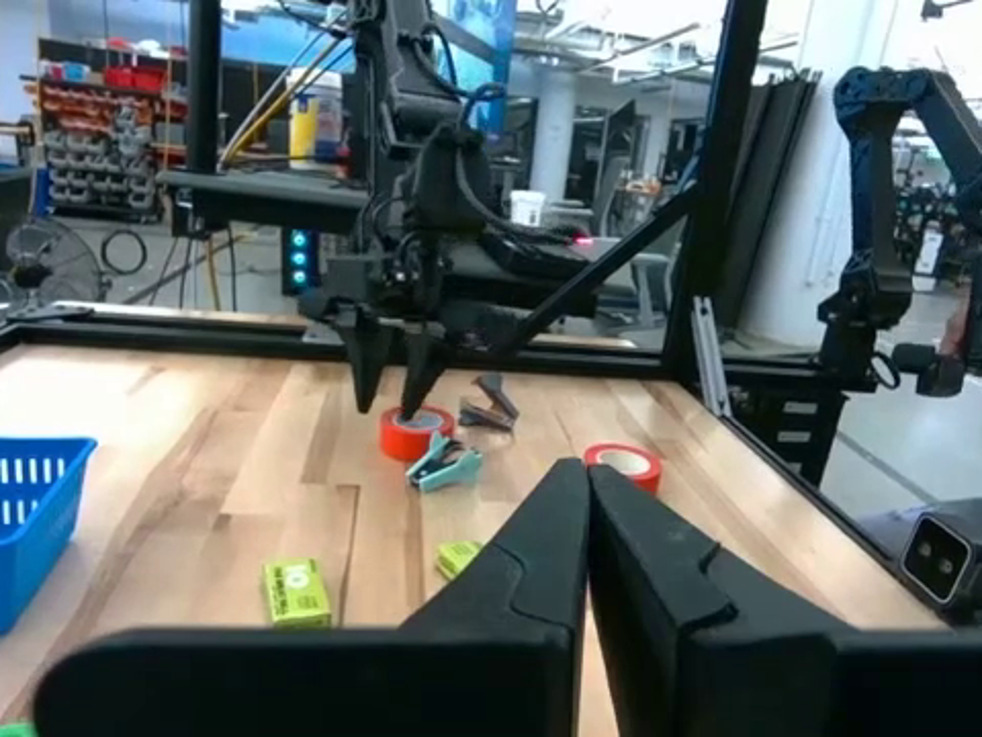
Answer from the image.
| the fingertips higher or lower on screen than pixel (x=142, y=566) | Higher. |
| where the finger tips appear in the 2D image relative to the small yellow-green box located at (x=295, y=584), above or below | Above. |
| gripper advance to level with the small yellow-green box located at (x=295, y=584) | 7.9 in. |
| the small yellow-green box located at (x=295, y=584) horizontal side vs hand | Left. |
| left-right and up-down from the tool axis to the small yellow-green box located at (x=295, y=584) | Left: 5.3 in and down: 6.8 in. |
